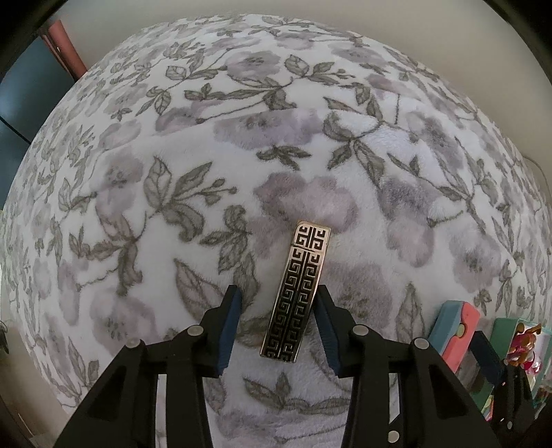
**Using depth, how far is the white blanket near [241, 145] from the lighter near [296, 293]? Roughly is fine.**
4 inches

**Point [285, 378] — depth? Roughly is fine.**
4 inches

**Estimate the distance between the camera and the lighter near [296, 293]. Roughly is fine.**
4 inches

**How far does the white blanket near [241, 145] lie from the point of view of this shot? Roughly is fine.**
6 inches

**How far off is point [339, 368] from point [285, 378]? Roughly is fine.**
3 inches

